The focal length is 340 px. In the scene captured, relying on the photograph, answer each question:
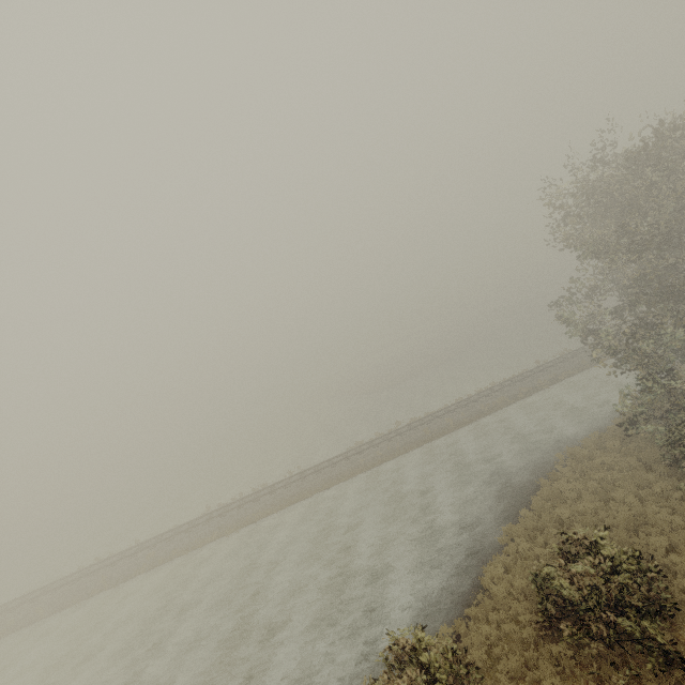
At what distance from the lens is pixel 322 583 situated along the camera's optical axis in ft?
56.0

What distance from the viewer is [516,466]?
2102cm

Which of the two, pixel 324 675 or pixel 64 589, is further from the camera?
pixel 64 589

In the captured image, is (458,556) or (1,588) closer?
(458,556)

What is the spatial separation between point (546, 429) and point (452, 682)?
1935 cm

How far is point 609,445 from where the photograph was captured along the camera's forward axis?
1845cm

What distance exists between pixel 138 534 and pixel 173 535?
12.0m

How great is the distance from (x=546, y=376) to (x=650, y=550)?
25.6 metres

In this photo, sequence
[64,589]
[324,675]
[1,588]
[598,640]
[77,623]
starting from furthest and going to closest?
[1,588] → [64,589] → [77,623] → [324,675] → [598,640]

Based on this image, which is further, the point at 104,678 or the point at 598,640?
the point at 104,678

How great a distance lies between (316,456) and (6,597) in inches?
1220

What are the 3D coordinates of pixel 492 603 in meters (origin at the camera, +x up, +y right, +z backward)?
(-9.12, 5.26, -11.98)

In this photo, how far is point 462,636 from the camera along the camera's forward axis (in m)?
11.2

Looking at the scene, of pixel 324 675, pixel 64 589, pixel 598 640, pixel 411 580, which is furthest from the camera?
pixel 64 589

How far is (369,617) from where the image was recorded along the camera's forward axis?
13930 mm

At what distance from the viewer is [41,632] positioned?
2311 cm

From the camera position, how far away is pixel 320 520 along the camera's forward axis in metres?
23.7

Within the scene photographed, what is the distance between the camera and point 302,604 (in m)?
16.2
